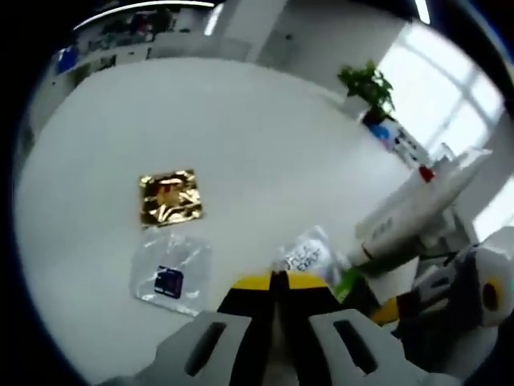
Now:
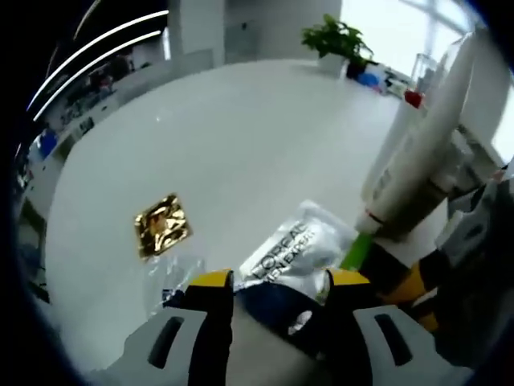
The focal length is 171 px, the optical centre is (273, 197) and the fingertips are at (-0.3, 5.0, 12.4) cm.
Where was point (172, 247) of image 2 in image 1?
[178, 224]
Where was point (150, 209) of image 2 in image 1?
[162, 175]
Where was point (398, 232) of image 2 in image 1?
[379, 270]
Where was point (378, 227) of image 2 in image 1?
[366, 262]
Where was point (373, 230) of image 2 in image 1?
[361, 262]
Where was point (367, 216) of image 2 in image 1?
[361, 250]
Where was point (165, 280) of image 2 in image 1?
[163, 257]
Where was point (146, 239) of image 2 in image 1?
[150, 205]
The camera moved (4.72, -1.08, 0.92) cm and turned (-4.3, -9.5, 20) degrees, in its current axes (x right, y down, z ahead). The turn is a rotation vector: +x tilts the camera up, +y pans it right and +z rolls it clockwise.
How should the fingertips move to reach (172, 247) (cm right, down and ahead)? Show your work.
Same point in image 1: (178, 224)
Lens distortion: too large to triangulate
Estimated depth ≈ 13.6 cm
Right of the camera ≈ -9.6 cm
Down from the camera ≈ 4.7 cm
From the fingertips = (right, down, depth) - fingertips = (-9.6, 4.7, 13.6) - (-0.3, 5.0, 12.4) = (-9.3, -0.3, 1.2) cm
Is that point where the fingertips would close? no
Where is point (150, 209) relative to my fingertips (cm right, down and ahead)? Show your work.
Same point in image 1: (162, 175)
Lens distortion: too large to triangulate
Estimated depth ≈ 15.9 cm
Right of the camera ≈ -14.2 cm
Down from the camera ≈ 1.3 cm
From the fingertips = (right, down, depth) - fingertips = (-14.2, 1.3, 15.9) - (-0.3, 5.0, 12.4) = (-13.9, -3.7, 3.5) cm
Is that point where the fingertips would close? no
